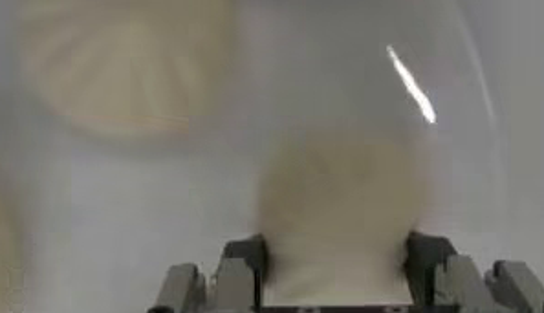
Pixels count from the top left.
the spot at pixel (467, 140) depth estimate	270 millimetres
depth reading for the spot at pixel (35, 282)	235 millimetres
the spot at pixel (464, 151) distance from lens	271 millimetres
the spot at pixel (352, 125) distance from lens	262 millimetres
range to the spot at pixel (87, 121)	233 millimetres
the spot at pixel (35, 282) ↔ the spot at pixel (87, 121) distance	63 millimetres
